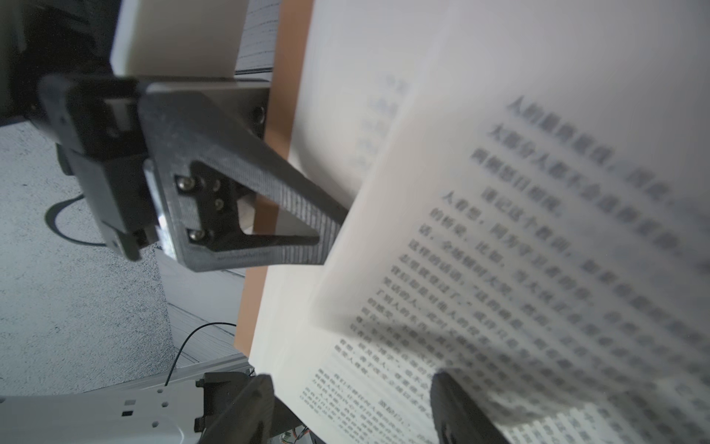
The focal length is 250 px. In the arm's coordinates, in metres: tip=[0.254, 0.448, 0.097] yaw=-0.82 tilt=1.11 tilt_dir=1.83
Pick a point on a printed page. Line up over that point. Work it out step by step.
Printed page: at (519, 261)
Where the gripper would land: (381, 363)
Gap right in the image ≈ 0.044 m
Gap up in the image ≈ 0.044 m
Image right, in the arm's axes = (cos(yaw), sin(yaw)) = (cos(-0.82), sin(-0.82)) = (0.682, -0.731)
Image up, in the arm's axes = (-sin(yaw), cos(yaw)) = (0.731, 0.682)
Move = gap right · image right + gap up · image up = 0.044 · (0.682, -0.731) + 0.044 · (0.731, 0.682) = (0.062, -0.002) m
Target = tip + move = (0.254, 0.448) + (0.062, -0.002) = (0.316, 0.446) m
Length of the move = √(0.062² + (-0.002)²) = 0.062 m
Lined up before moving (within 0.02 m)? 0.062 ≥ 0.02, so no
